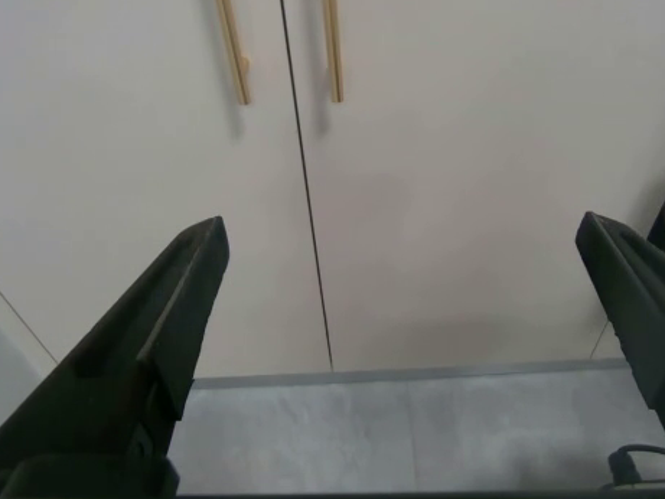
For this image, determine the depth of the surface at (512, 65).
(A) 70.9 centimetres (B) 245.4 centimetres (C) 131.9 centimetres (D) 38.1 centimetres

D

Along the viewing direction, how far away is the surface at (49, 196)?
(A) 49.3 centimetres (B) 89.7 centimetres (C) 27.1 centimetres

A

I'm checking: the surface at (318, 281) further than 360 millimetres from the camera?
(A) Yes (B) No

A

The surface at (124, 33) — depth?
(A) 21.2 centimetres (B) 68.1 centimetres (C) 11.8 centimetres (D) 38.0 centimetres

D

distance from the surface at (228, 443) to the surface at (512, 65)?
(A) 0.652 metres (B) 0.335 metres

A

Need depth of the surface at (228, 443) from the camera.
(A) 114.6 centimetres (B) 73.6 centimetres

B

